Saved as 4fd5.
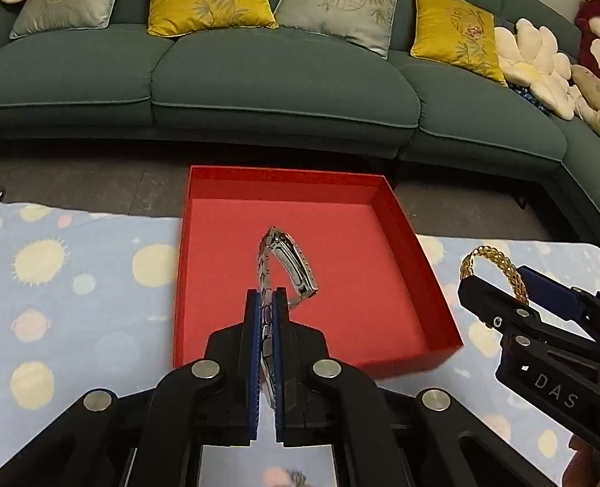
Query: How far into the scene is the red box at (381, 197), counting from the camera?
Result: 428 mm
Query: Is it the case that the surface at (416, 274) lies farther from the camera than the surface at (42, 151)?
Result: no
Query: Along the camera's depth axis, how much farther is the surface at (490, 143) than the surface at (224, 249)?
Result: 544 mm
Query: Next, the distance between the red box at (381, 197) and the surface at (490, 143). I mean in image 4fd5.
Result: 710 mm
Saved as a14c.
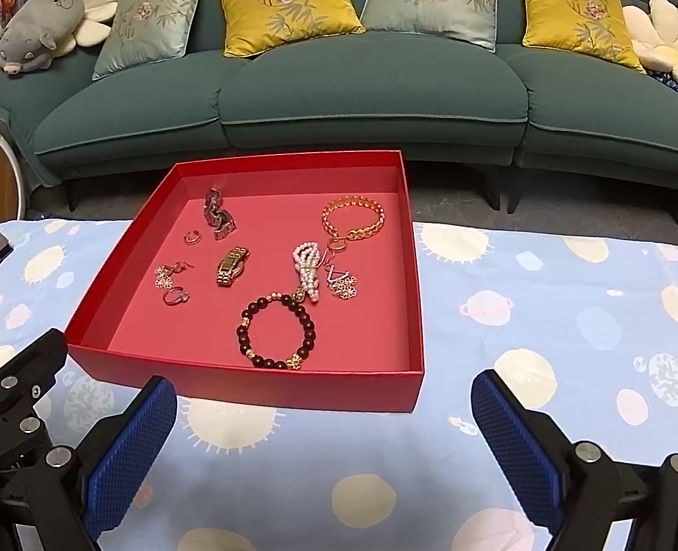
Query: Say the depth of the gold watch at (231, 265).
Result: 302 mm
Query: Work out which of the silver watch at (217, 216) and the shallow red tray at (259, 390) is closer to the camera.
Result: the shallow red tray
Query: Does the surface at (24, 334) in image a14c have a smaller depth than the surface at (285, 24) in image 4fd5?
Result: yes
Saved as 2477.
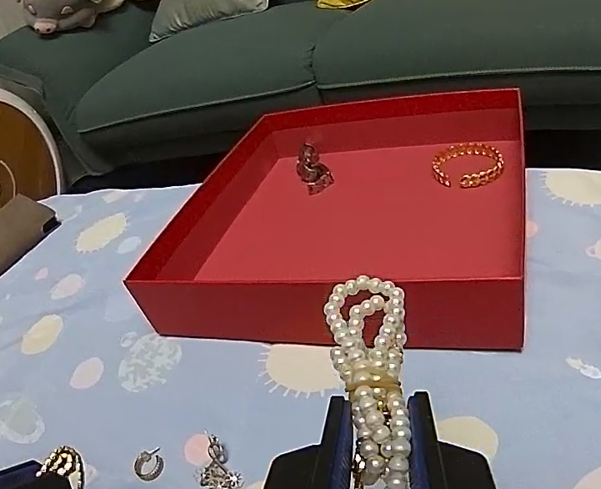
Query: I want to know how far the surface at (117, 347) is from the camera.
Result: 346 mm
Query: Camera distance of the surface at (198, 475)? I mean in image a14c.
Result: 194 mm
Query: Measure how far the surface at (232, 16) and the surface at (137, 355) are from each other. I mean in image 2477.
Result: 1160 mm
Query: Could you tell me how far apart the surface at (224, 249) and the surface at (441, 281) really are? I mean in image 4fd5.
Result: 251 mm
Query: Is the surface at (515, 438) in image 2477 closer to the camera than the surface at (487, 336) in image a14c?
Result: yes
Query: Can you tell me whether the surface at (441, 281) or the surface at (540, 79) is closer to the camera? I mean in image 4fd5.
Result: the surface at (441, 281)
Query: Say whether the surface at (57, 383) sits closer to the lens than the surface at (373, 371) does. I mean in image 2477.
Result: no
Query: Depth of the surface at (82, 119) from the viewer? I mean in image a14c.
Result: 820 mm
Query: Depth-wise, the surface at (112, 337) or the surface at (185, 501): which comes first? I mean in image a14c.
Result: the surface at (185, 501)
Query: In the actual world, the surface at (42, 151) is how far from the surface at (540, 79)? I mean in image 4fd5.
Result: 1991 mm
